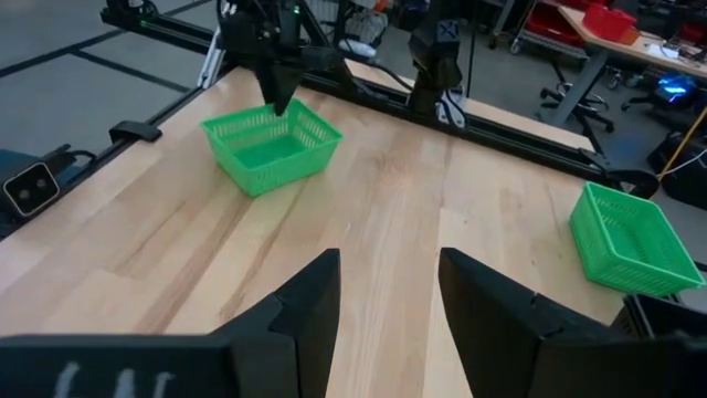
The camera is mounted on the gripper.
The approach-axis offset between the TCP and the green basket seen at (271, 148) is 16.4 inches.
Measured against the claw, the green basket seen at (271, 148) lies left.
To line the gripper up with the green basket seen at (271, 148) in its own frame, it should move 5.3 inches left and 2.1 inches down.
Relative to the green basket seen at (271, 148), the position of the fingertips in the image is lower.
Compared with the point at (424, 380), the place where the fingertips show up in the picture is higher.
